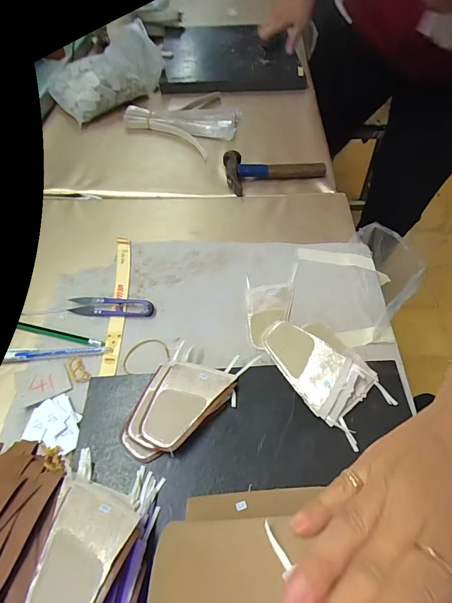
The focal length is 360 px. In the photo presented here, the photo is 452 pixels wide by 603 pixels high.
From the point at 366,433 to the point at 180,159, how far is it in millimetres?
501

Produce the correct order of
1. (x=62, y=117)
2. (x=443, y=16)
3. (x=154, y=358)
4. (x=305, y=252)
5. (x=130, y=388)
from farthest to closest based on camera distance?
(x=62, y=117) → (x=443, y=16) → (x=305, y=252) → (x=154, y=358) → (x=130, y=388)

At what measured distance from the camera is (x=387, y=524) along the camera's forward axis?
0.167 metres

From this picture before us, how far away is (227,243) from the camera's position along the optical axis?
1.568 ft

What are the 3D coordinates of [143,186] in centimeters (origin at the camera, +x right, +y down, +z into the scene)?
(-13.3, -18.6, 57.8)

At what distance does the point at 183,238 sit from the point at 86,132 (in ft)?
1.105

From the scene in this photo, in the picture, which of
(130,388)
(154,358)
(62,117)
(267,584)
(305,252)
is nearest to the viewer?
(267,584)

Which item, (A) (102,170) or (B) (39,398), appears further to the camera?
(A) (102,170)

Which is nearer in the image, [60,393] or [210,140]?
[60,393]

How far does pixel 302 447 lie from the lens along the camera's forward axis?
0.311 metres

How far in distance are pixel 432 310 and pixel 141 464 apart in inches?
49.39

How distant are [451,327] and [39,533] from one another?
131.6 centimetres

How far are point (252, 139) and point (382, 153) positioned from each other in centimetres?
68.7

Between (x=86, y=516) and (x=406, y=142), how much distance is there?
4.033 feet

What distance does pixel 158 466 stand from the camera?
1.006 feet

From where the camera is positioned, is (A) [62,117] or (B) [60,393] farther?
(A) [62,117]

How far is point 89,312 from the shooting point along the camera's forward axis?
42.1 centimetres

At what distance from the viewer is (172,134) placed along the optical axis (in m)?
0.639

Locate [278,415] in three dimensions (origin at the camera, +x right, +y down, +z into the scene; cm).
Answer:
(4.8, 10.4, 32.7)

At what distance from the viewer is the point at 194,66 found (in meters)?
0.777

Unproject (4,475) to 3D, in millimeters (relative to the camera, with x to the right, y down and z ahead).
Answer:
(-194, 153, 315)

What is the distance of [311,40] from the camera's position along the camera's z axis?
126.8 centimetres

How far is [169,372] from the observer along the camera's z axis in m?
0.341
